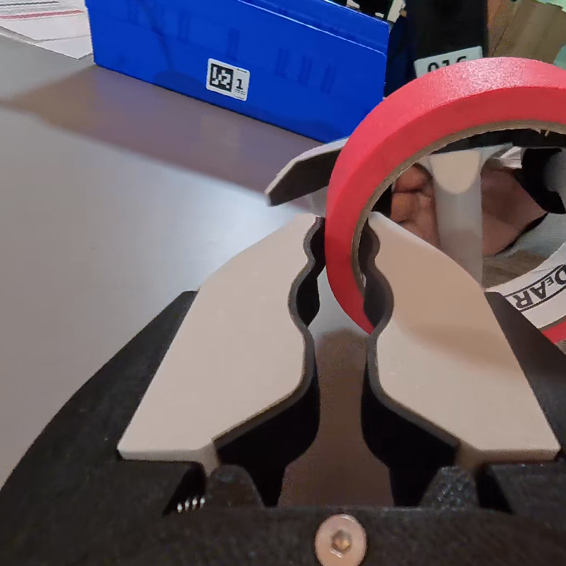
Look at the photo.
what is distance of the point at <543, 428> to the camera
6.3 centimeters or so.
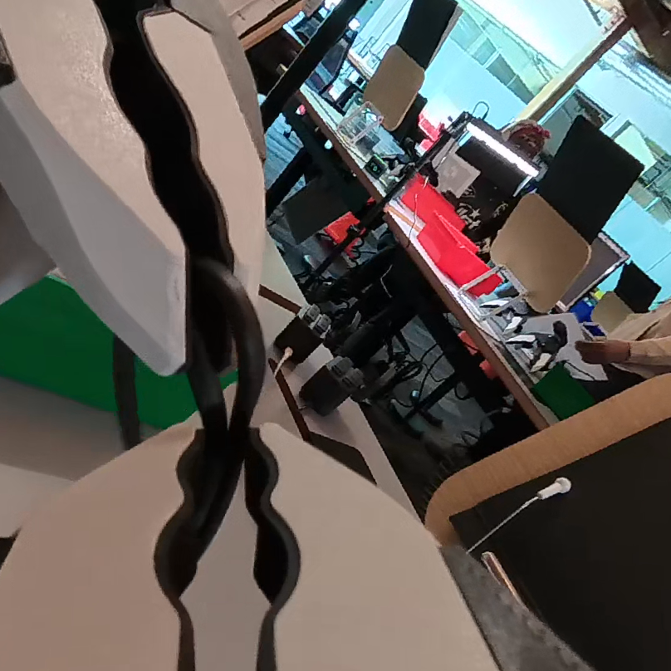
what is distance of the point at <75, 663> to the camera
6.7 centimeters or so.
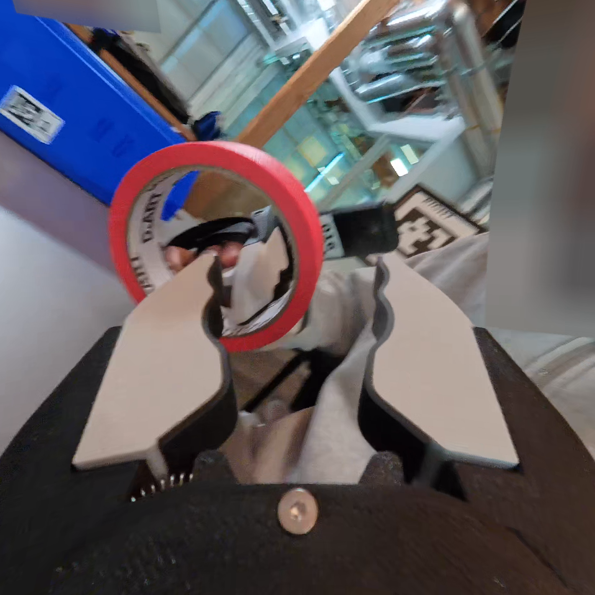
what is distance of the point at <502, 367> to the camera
7.9 centimeters or so.
